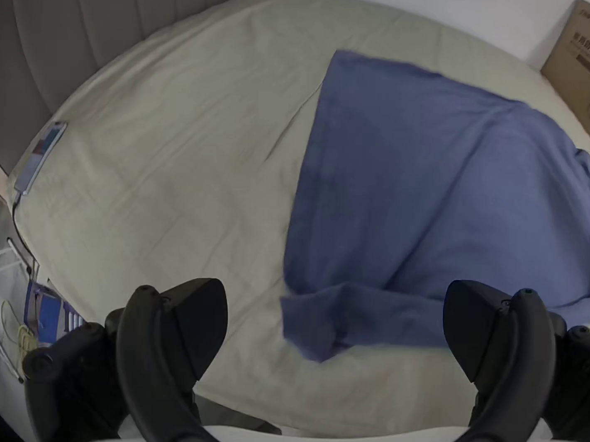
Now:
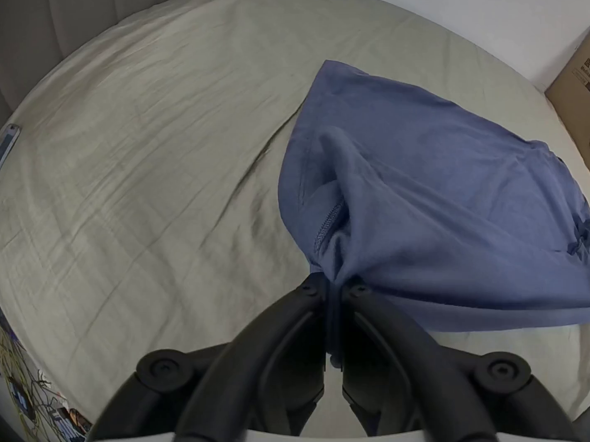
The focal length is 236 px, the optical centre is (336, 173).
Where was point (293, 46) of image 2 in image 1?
[306, 46]
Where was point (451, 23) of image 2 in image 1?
[443, 16]
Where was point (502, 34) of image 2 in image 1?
[492, 20]
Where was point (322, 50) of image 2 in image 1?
[331, 46]
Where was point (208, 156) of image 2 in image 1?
[254, 122]
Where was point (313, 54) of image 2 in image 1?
[323, 51]
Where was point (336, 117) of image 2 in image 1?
[348, 91]
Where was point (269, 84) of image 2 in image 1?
[292, 73]
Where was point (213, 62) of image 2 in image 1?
[244, 61]
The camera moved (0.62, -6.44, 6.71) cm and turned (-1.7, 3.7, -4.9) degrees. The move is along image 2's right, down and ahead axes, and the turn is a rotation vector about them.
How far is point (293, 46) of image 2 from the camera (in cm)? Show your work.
In image 1: (306, 46)
Lens distortion: too large to triangulate
Estimated depth: about 34.0 cm
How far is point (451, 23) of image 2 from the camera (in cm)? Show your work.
In image 1: (443, 16)
Lens distortion: too large to triangulate
Estimated depth: about 76.7 cm
